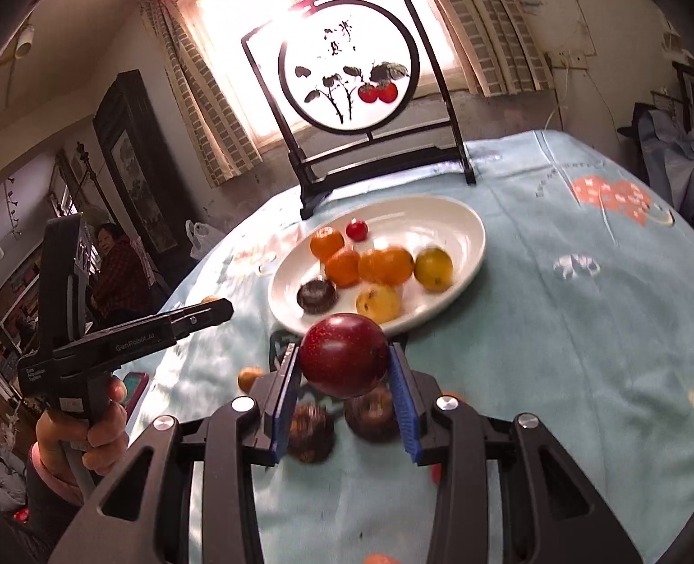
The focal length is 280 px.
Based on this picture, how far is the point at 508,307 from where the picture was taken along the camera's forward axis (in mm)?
208

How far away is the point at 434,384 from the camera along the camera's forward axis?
0.290 feet

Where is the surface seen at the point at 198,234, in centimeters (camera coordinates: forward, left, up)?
(120.1, 72.2, 23.1)

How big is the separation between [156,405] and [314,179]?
1.861ft

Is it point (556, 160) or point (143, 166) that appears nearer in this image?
point (556, 160)

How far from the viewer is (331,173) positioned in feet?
1.894

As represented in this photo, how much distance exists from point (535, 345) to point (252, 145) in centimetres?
132.9

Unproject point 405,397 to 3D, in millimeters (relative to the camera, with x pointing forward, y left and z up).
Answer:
(84, -19, -38)

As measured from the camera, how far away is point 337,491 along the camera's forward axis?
147 millimetres

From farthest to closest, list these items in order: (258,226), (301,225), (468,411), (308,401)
(258,226) → (301,225) → (308,401) → (468,411)

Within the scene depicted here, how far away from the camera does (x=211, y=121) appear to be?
105.5cm

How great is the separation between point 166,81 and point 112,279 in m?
1.303

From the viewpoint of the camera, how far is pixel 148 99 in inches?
43.20

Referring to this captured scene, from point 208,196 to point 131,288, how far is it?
0.852 meters

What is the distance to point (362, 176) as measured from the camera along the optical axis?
555 mm

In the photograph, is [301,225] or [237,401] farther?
[301,225]

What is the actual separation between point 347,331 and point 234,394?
0.678ft

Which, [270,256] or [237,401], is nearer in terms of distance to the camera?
[237,401]

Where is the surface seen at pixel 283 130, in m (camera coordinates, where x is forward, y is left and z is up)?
(0.530, 0.139, 0.331)

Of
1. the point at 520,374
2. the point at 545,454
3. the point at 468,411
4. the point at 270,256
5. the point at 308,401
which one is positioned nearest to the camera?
the point at 545,454

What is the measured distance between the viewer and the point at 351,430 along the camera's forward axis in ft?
0.566

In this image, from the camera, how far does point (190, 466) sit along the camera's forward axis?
6.0 centimetres

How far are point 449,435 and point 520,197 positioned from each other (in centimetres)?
37.0
